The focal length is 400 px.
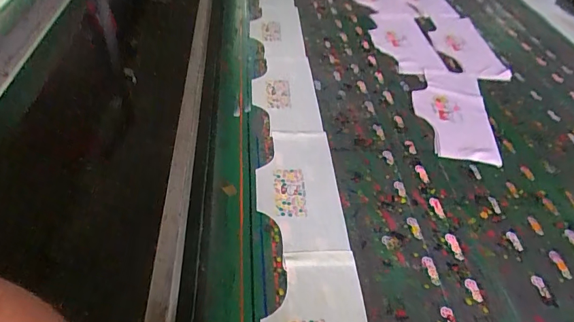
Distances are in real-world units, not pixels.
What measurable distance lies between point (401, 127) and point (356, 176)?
190 mm

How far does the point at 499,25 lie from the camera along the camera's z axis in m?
1.190

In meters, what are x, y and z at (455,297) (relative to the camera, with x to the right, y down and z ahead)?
(0.233, 0.189, 0.550)

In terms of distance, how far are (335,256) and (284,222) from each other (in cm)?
9.6

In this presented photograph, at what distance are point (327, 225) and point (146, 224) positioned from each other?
58.7 cm

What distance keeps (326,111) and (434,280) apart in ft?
1.293

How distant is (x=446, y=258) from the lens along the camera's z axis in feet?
1.952

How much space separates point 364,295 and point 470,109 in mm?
551

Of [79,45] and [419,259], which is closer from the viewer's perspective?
[419,259]

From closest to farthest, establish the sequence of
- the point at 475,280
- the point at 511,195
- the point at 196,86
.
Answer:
1. the point at 475,280
2. the point at 511,195
3. the point at 196,86

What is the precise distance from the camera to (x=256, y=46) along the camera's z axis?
1.025 m

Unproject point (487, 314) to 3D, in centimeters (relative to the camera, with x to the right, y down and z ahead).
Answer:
(26.9, 20.6, 53.5)

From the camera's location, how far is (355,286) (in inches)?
21.43

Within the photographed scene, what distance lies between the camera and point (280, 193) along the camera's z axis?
25.94 inches

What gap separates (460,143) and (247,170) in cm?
42.1

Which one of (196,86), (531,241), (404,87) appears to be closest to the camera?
(531,241)

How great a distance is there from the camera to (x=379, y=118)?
0.828 m

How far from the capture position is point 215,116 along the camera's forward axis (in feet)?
2.766

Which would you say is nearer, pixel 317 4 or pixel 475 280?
pixel 475 280

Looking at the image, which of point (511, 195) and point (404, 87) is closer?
point (511, 195)

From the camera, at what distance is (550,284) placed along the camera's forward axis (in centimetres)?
57.9

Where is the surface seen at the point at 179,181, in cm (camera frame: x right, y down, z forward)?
(-18.3, 3.4, 67.9)

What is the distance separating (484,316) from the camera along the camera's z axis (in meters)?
0.532
